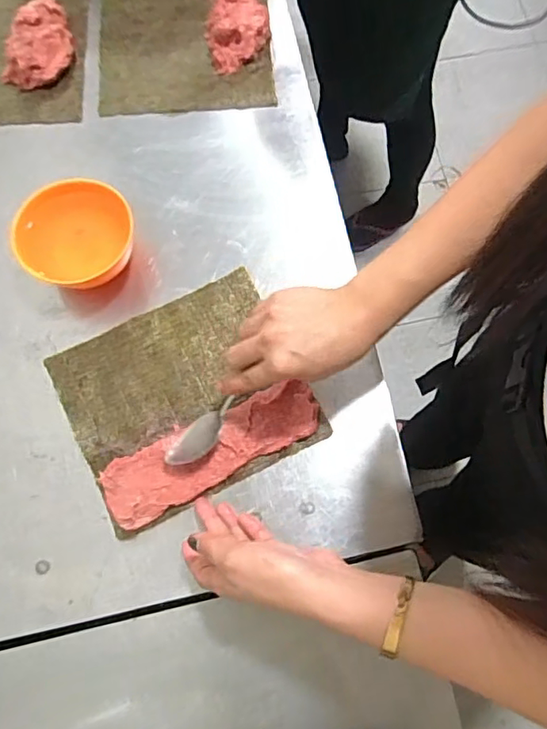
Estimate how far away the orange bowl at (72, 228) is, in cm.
51.8
